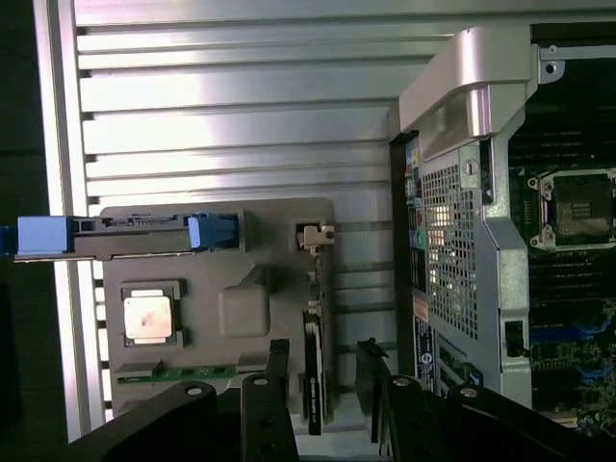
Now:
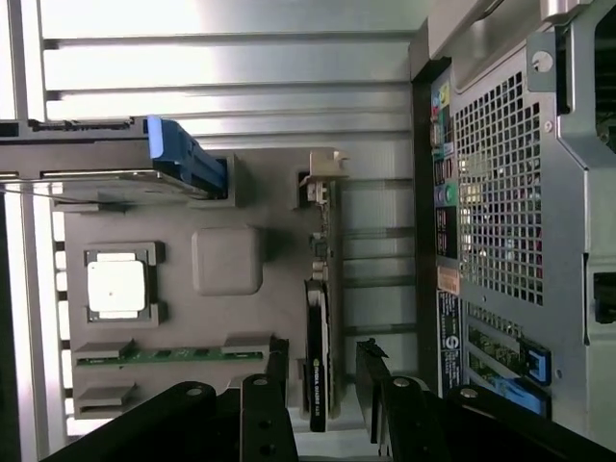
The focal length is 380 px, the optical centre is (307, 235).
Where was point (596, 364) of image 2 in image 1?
[507, 386]
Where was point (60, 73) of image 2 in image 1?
[96, 139]
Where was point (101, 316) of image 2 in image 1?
[136, 342]
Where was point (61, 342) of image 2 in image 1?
[101, 362]
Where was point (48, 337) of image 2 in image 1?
[90, 358]
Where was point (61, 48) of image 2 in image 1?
[96, 119]
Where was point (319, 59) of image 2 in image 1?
[311, 122]
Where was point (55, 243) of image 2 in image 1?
[94, 280]
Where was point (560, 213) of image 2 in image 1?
[485, 276]
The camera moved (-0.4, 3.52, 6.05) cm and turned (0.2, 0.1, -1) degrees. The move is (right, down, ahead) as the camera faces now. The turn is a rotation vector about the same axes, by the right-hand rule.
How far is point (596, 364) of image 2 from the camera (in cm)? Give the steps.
In image 1: (507, 386)
Lens distortion: small
Without the rotation = (507, 386) rotated by (-0.2, -0.1, 1) degrees = (504, 391)
Parallax in x = 504 - 596 = -92 px
Pixels from centre = 504 - 307 = 197 px
Depth = (focal length · move right - pixels from centre · move ahead) / parallax = (380 · (-0.4) - 197 · 6.05) / (-92) = (-152 - 1191.85) / (-92) = -1343.85 / (-92) = 14.6 cm
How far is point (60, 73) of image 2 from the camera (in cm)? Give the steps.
In image 1: (96, 139)
Lens distortion: small
Without the rotation = (96, 139) rotated by (-0.2, -0.1, 1) degrees = (97, 137)
Parallax in y = 137 - 73 = 64 px
Pixels from centre = 137 - 235 = -98 px
Depth = (focal length · move down - pixels from centre · move ahead) / parallax = (380 · 3.52 - (-98) · 6.05) / 64 = (1337.6 - (-592.9)) / 64 = 1930.5 / 64 = 30.2 cm
